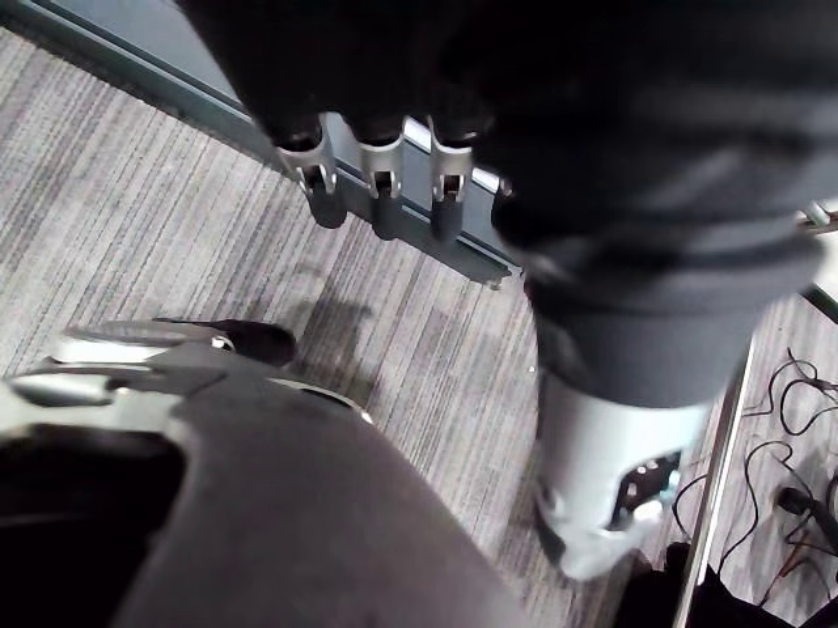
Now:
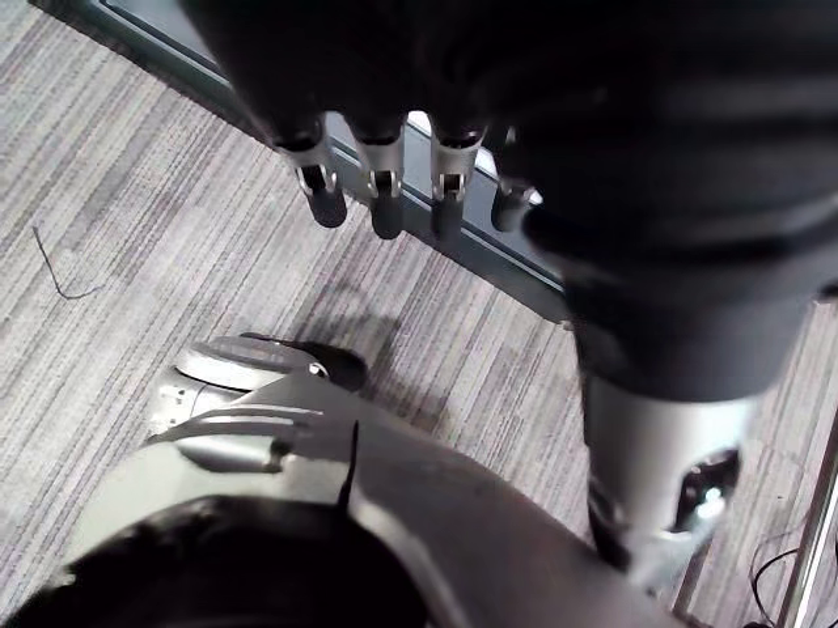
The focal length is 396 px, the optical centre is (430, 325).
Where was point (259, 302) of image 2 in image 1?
[167, 281]
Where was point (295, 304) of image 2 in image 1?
[208, 280]
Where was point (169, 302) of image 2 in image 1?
[63, 287]
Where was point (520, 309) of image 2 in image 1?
[448, 272]
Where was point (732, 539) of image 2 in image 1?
hidden
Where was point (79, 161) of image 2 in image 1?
out of view
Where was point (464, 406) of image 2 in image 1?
[398, 371]
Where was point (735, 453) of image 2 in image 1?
on the gripper
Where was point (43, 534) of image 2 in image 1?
out of view
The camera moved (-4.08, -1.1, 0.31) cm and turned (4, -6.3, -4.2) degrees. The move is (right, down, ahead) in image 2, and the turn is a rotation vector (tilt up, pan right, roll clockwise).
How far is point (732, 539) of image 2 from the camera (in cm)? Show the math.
In image 1: hidden, so can't triangulate
Estimated depth ≈ 69.0 cm
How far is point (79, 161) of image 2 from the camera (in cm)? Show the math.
In image 1: out of view, so can't triangulate
Estimated depth ≈ 51.4 cm
